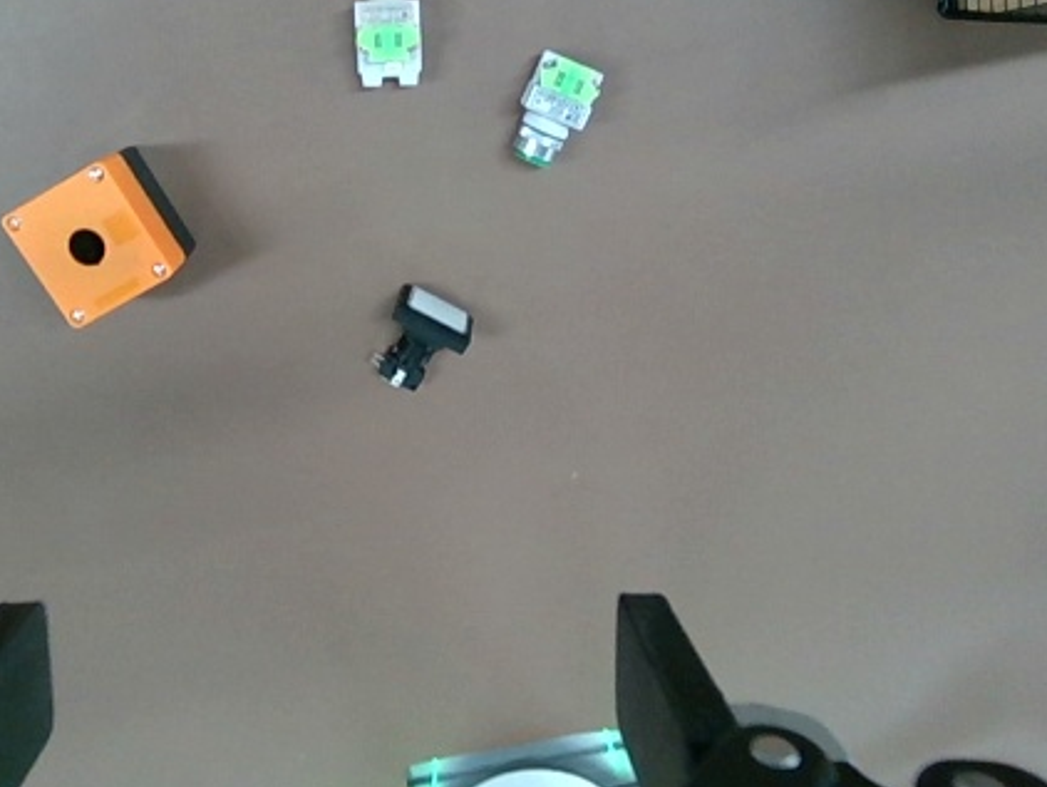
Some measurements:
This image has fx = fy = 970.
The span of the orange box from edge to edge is 88 millimetres.
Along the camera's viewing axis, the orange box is 545 millimetres out.
